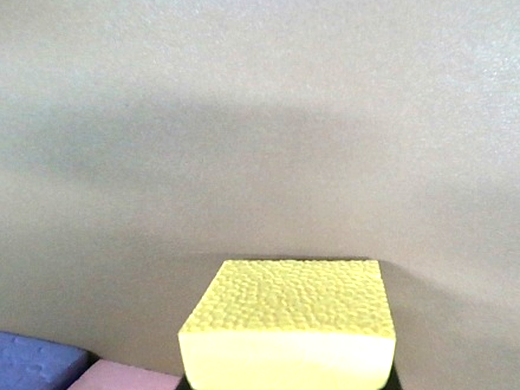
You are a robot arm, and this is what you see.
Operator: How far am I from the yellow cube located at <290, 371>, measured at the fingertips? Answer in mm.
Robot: 39 mm.
